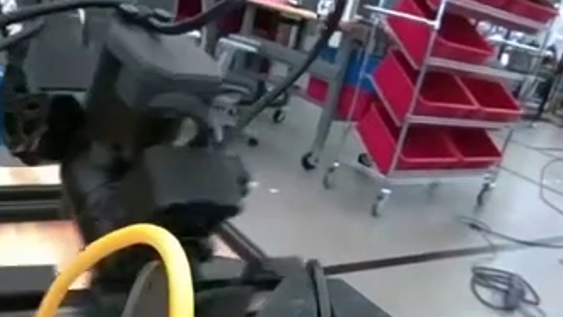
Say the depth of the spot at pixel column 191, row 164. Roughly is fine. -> It's 28 cm away.
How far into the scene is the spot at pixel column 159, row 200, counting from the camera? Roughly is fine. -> Estimated at 26 cm.
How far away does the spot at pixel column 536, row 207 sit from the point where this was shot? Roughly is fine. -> The spot at pixel column 536, row 207 sits about 411 cm away.
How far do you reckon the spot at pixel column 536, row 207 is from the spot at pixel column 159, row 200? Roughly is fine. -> Just about 432 cm.
